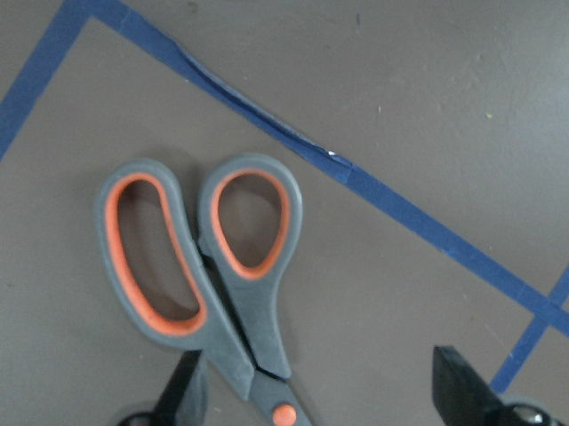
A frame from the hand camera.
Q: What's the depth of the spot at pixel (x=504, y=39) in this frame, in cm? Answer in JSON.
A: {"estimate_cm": 17.5}
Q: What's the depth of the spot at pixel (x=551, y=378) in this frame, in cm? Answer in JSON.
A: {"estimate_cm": 20.2}
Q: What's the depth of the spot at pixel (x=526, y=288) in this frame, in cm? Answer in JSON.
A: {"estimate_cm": 19.3}
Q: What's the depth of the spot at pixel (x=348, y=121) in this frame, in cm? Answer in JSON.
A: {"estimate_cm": 16.8}
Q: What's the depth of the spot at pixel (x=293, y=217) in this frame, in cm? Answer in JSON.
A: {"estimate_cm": 16.8}
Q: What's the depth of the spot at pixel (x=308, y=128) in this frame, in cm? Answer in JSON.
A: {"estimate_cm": 16.6}
